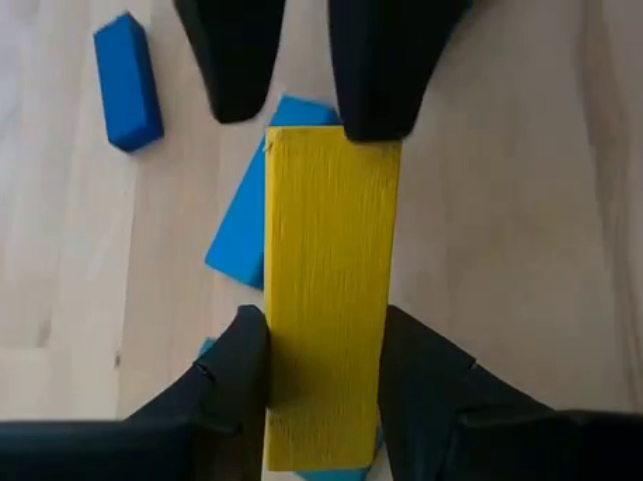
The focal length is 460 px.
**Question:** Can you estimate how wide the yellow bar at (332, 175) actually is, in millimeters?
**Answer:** 24 mm

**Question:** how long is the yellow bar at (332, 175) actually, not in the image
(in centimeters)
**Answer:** 7.3 cm

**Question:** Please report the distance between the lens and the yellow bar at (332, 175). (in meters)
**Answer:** 0.086 m

